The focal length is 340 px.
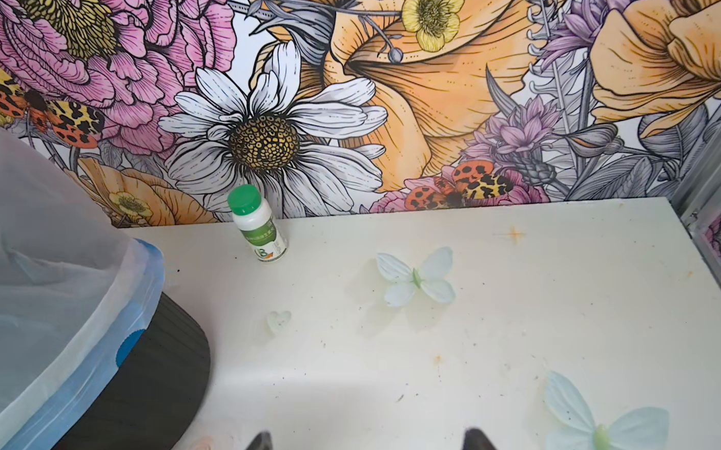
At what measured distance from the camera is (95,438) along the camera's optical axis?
283mm

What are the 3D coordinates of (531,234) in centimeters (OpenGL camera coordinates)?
(23.1, -1.4, -46.1)

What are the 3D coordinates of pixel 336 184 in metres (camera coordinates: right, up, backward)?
(-0.036, 0.055, -0.520)

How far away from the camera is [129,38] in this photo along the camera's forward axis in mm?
393

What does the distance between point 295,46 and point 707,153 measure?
51.2 cm

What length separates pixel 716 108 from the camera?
39.4 cm

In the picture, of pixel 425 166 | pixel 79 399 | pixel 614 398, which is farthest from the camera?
pixel 425 166

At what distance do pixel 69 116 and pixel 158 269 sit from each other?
0.315 meters

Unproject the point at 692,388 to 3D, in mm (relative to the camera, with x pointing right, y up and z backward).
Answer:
(324, -149, -319)

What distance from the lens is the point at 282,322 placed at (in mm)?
442

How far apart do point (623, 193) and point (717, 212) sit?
10.5 cm

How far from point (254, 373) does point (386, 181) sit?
11.66 inches

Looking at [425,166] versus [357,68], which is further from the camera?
[425,166]

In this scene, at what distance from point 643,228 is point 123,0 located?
64.7cm

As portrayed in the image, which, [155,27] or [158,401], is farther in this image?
[155,27]

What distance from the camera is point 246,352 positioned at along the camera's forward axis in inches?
16.66

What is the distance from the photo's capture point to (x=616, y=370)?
1.116 feet

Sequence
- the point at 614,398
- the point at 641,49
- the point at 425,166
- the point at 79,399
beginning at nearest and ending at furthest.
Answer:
the point at 79,399, the point at 614,398, the point at 641,49, the point at 425,166

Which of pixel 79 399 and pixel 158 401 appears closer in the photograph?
pixel 79 399

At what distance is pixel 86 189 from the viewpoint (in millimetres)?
565

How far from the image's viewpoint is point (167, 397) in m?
0.342

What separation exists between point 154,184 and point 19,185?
0.330 m

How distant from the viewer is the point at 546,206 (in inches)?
19.08
